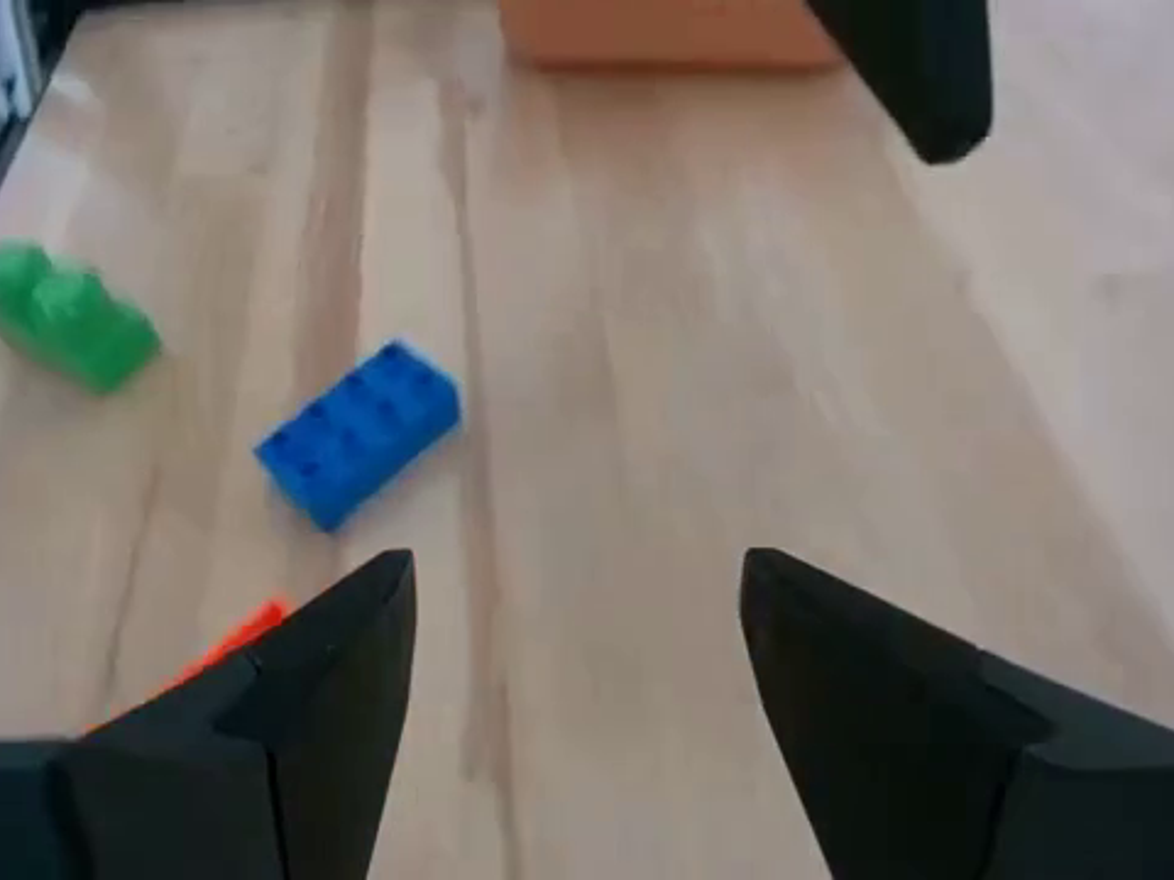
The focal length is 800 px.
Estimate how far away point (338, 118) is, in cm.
40.0
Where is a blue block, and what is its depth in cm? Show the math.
Position in the image: (380, 416)
Edge pixels: (286, 495), (434, 368)
Apparent span = √((434 − 286)² + (495 − 368)²) = 195 px
Actual span ≈ 6.4 cm
Depth = focal length × actual span / apparent span = 800 × 6.4 / 195 = 26.3 cm
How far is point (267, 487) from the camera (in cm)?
27.4
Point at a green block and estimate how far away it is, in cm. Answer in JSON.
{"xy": [52, 309], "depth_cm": 28.1}
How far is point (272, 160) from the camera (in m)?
0.384
